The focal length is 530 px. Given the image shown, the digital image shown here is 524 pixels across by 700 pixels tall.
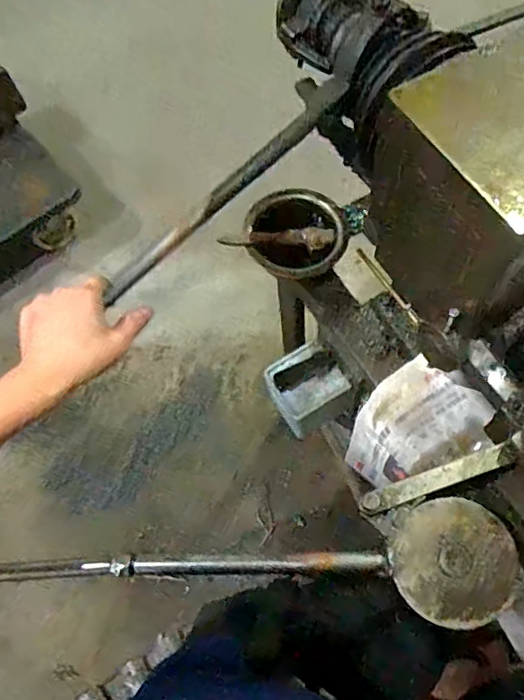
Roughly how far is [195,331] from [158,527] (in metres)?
0.526

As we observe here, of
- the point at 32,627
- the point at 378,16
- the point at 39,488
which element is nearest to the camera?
the point at 378,16

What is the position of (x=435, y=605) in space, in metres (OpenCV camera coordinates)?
(0.137, 0.201, 0.396)

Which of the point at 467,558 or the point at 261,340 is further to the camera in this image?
the point at 261,340

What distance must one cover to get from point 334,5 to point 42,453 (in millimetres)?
1213

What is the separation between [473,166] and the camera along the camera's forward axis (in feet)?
1.374

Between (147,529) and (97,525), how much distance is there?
0.120 m

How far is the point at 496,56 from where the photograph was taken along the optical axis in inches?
18.34

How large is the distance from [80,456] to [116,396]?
182 mm

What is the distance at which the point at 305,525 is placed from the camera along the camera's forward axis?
1.296 meters

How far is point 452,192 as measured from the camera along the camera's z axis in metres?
0.496

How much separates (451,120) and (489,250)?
11.0 cm

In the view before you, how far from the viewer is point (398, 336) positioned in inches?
27.04

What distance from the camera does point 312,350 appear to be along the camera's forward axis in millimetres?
745

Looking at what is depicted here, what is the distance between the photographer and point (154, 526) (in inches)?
53.28

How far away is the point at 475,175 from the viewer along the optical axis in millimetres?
415

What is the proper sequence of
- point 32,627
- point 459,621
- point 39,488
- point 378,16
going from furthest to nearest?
point 39,488, point 32,627, point 378,16, point 459,621

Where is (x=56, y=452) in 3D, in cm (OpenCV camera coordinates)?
(-53.4, 27.2, 142.8)

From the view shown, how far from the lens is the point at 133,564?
45.6cm

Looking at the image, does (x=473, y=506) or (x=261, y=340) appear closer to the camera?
(x=473, y=506)

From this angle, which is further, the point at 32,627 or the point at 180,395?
the point at 180,395

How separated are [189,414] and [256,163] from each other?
3.154ft

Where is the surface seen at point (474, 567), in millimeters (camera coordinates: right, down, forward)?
(170, 174, 402)
